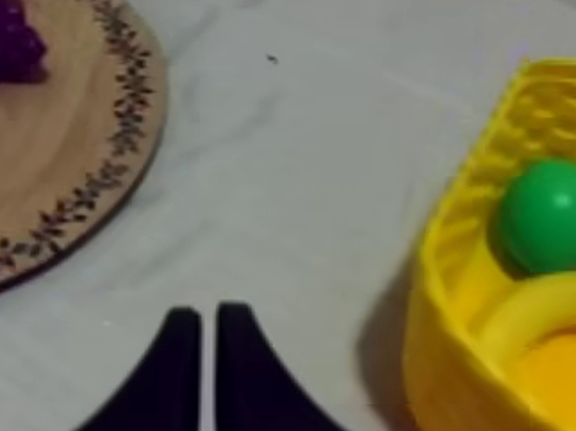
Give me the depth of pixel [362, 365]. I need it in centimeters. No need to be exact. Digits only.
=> 35
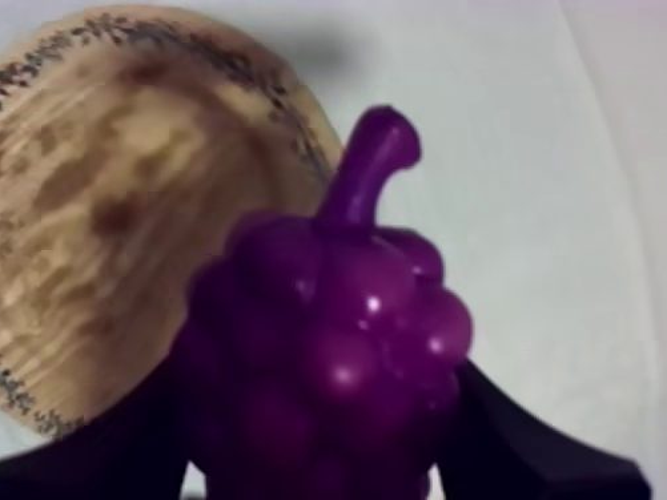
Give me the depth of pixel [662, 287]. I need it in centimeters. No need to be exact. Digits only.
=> 43
